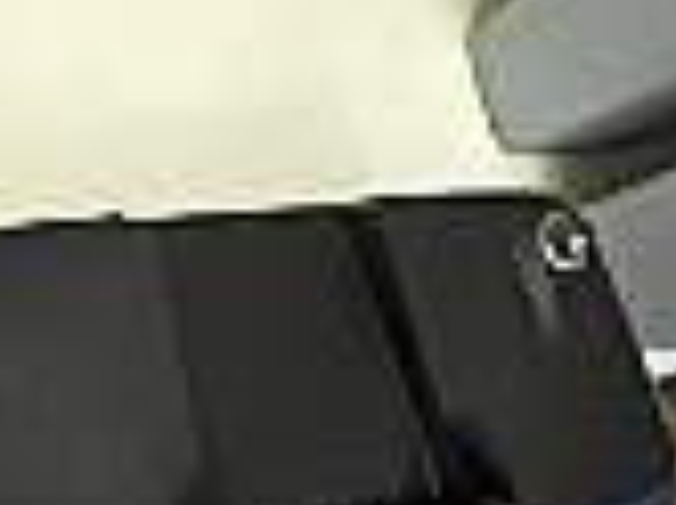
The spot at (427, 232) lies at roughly 62.3 cm from the camera.
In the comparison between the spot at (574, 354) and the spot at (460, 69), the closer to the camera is the spot at (574, 354).
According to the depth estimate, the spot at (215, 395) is 51.9 cm from the camera.
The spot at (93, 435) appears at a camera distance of 44.3 cm.
